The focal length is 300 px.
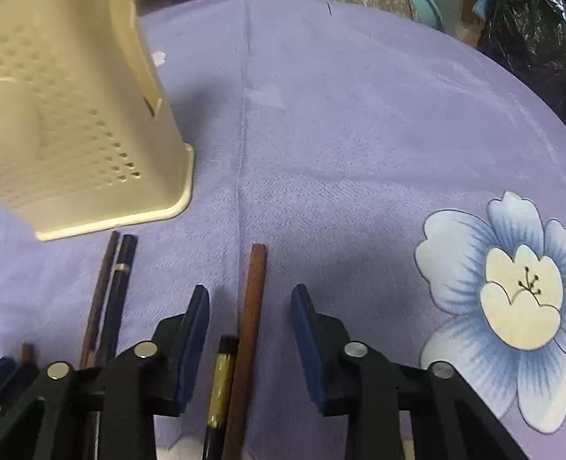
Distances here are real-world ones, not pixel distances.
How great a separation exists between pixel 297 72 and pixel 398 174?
0.13 m

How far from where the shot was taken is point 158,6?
1.809 feet

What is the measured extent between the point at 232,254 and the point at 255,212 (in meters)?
0.03

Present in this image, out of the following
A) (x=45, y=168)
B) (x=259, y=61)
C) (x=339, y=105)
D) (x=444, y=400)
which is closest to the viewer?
(x=444, y=400)

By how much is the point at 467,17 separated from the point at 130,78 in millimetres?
1042

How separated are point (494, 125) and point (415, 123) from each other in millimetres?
73

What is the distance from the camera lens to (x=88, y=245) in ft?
0.53

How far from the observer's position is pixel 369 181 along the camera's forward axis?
0.16 m

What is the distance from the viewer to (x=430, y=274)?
0.431ft

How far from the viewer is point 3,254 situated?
0.17m

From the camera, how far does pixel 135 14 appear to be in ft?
0.35

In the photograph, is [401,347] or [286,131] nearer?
[401,347]

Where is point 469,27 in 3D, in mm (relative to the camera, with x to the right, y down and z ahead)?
(604, -605, 628)

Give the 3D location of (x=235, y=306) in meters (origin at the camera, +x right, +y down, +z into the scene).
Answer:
(-0.021, 0.036, 0.134)

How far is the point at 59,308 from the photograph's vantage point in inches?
5.48

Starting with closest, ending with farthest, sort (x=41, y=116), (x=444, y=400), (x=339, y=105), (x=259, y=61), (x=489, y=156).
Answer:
(x=444, y=400)
(x=41, y=116)
(x=489, y=156)
(x=339, y=105)
(x=259, y=61)

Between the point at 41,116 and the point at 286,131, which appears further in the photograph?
the point at 286,131

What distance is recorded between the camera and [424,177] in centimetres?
16.1

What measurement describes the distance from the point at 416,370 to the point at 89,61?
15.5 centimetres

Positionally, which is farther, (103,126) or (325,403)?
(103,126)

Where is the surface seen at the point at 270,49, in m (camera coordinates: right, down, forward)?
(-0.009, -0.182, 0.263)

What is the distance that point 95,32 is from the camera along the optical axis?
0.07 meters
